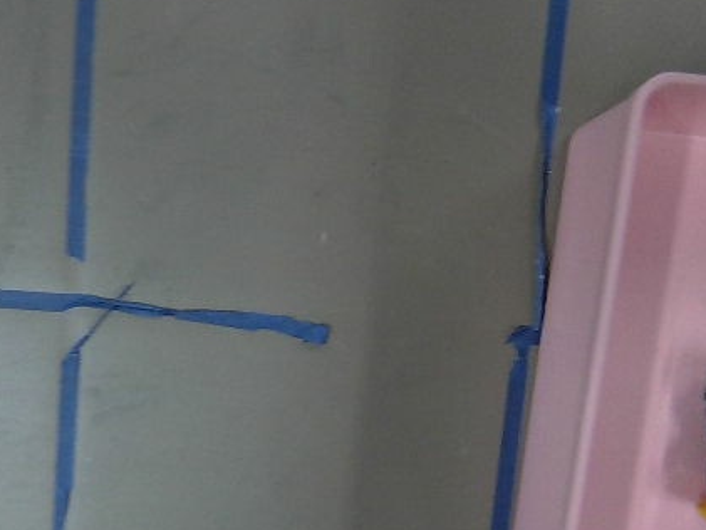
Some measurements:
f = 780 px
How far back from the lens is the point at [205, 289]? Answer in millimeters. Roughly 404mm.
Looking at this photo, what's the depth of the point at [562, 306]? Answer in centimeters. That's 38.0cm.
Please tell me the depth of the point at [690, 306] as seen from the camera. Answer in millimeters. Roughly 417mm.
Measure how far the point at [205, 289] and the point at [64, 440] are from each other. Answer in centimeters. ~11.2cm
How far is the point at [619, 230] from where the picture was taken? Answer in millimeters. The depth is 313mm.
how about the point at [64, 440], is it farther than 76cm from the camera nope
